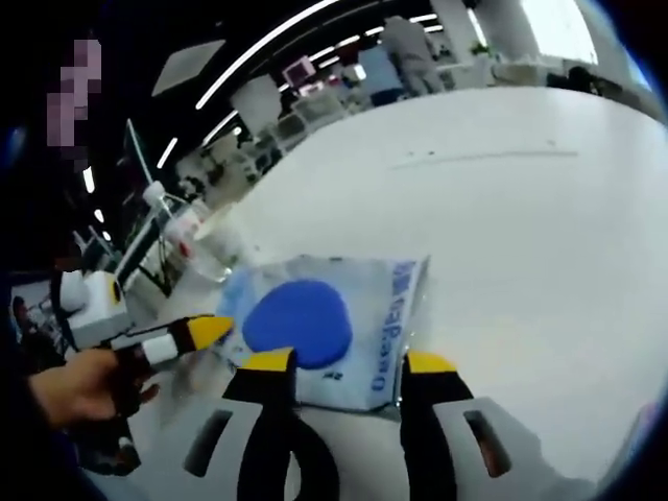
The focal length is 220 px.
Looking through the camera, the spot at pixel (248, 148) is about 290.5 cm away.
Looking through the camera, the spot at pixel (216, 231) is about 21.3 cm away.
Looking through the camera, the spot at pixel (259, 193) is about 52.9 cm away.
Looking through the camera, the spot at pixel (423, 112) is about 46.7 cm away.
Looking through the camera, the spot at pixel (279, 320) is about 17.4 cm away.
